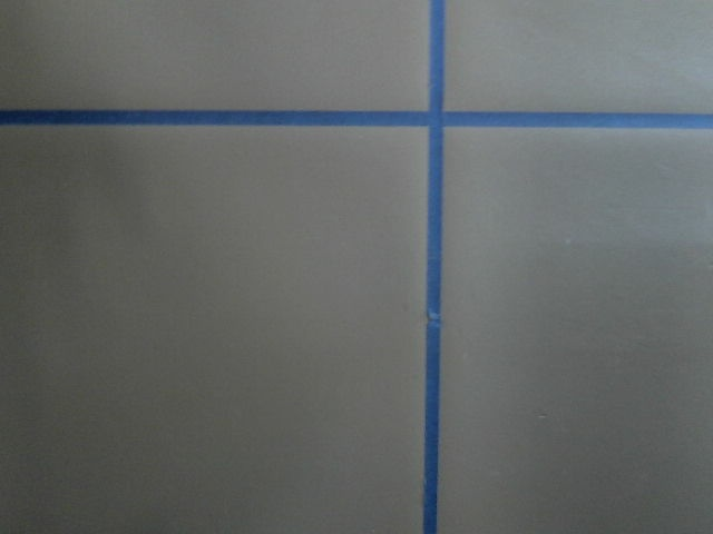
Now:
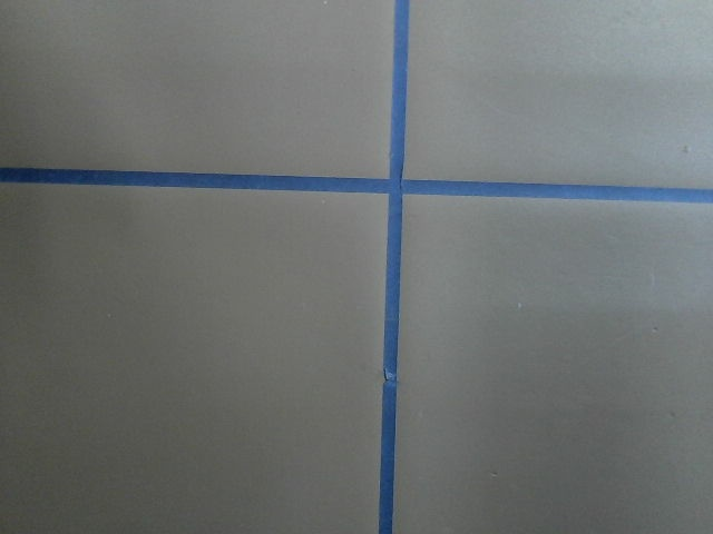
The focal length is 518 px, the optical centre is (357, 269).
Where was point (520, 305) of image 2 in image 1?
[568, 241]
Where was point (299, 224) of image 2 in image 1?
[336, 160]
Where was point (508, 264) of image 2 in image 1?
[555, 198]
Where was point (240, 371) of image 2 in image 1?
[279, 313]
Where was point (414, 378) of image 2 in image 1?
[458, 318]
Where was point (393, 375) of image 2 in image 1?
[437, 315]
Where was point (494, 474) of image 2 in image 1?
[541, 416]
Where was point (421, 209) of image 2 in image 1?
[463, 142]
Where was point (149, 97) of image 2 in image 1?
[181, 33]
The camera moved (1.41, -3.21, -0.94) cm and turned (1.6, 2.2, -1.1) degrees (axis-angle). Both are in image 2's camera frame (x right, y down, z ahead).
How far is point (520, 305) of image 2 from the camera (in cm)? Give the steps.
Match in image 1: (568, 241)
Lens distortion: small
Without the rotation = (568, 241) rotated by (-1.6, -2.2, 1.1) degrees = (545, 260)
Parallax in y = 260 − 305 = -45 px
Pixels from centre = 260 − 269 = -9 px
Depth = (focal length × move down − pixels from centre × move ahead) ÷ parallax = (518 × (-3.21) − (-9) × (-0.94)) ÷ (-45) = (-1662.78 − 8.46) ÷ (-45) = -1671.24 ÷ (-45) = 37.1 cm
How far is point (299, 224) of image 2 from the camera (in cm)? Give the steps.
Match in image 1: (336, 160)
Lens distortion: small
Without the rotation = (336, 160) rotated by (-1.6, -2.2, 1.1) degrees = (318, 174)
Parallax in y = 174 − 224 = -50 px
Pixels from centre = 174 − 269 = -95 px
Depth = (focal length × move down − pixels from centre × move ahead) ÷ parallax = (518 × (-3.21) − (-95) × (-0.94)) ÷ (-50) = (-1662.78 − 89.3) ÷ (-50) = -1752.08 ÷ (-50) = 35.0 cm
